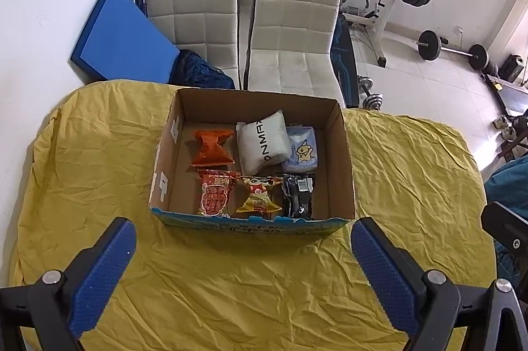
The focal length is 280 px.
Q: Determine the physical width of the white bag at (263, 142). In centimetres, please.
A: Approximately 9.7 cm.
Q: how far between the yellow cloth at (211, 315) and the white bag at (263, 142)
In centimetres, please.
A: I get 31.4 cm.
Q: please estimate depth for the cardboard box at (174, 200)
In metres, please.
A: Roughly 0.480 m.
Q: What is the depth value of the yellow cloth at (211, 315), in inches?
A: Estimated at 14.4 in.
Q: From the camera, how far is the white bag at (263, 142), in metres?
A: The camera is 0.495 m from the white bag at (263, 142).
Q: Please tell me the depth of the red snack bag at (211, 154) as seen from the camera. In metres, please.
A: Around 0.496 m.
